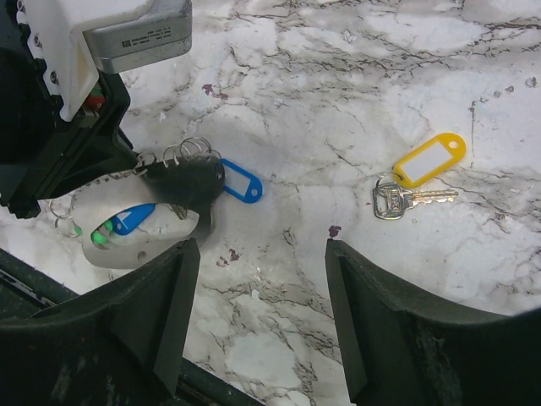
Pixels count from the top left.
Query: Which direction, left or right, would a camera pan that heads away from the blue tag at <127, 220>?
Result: right
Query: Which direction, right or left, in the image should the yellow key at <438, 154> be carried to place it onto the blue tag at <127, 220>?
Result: left
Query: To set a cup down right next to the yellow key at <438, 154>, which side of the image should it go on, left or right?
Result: right
